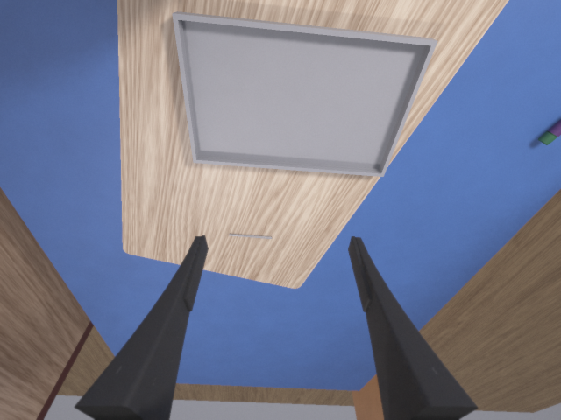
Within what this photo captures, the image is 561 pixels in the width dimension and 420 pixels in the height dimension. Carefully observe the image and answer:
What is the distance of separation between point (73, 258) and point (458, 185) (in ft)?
1.691

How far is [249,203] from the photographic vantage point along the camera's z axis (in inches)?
12.70

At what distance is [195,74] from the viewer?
0.227 metres

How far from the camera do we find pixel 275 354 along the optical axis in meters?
0.613

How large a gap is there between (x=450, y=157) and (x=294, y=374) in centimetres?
64.3

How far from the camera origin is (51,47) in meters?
0.217

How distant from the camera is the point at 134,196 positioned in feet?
1.035

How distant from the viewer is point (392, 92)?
0.236m

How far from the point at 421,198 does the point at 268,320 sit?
1.142ft

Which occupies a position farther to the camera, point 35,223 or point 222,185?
point 35,223

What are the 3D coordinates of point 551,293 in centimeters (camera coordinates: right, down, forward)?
(201.6, 62.2, 201.7)

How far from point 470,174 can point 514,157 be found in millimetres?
42

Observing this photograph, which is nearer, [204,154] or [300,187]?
[204,154]

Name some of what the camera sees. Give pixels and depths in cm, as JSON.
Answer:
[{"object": "tray", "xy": [296, 93], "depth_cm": 23.7}]

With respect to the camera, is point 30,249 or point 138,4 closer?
point 138,4

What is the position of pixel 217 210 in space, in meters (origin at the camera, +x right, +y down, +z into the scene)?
(-0.076, 0.001, 0.330)

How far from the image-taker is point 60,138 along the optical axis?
26.9 cm

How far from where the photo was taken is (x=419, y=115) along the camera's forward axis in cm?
25.3
